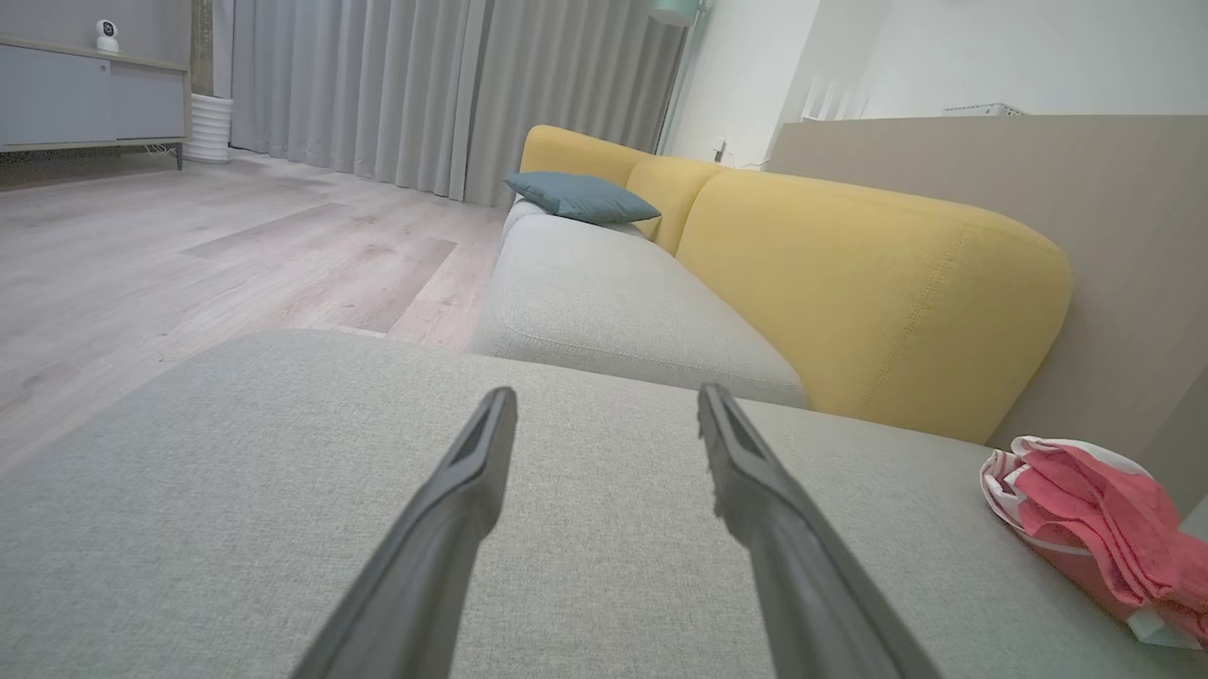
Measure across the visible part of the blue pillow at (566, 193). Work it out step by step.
Physical span ≈ 65.6 cm
Edges: (505, 179), (660, 216)
Apparent span = sqrt((660 - 505)^2 + (216 - 179)^2) = 159 px
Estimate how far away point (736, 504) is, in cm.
8.0
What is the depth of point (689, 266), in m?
1.57
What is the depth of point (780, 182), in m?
1.21
